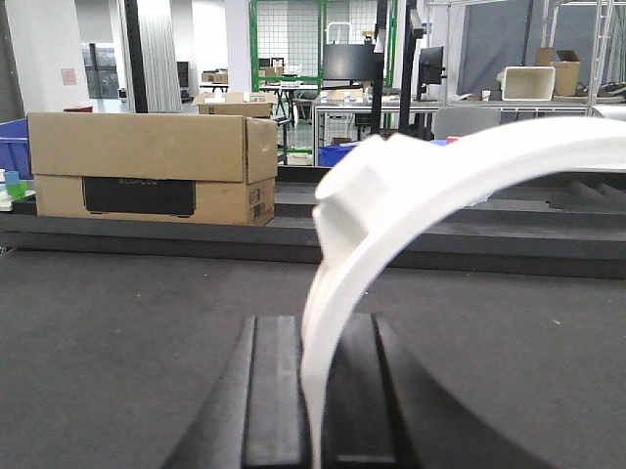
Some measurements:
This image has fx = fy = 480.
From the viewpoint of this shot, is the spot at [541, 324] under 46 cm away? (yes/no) no
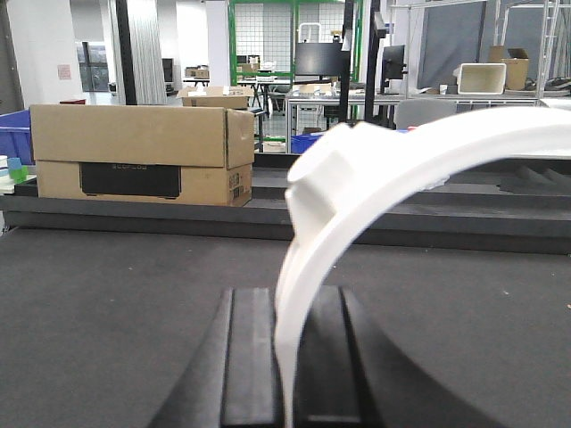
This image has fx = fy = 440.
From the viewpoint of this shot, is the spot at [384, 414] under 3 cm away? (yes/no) no
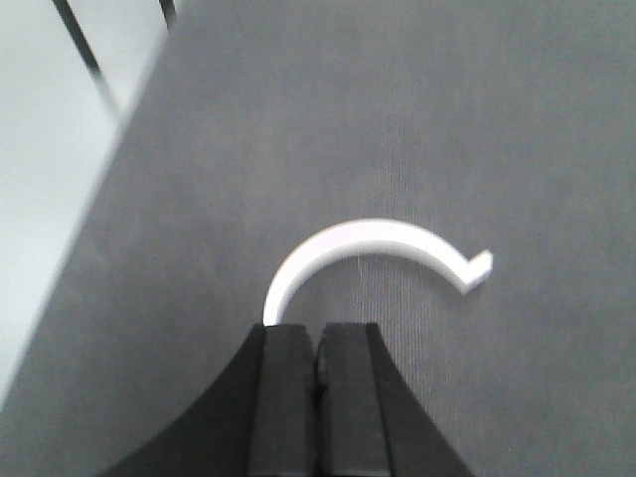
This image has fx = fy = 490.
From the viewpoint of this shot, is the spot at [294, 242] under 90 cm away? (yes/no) yes
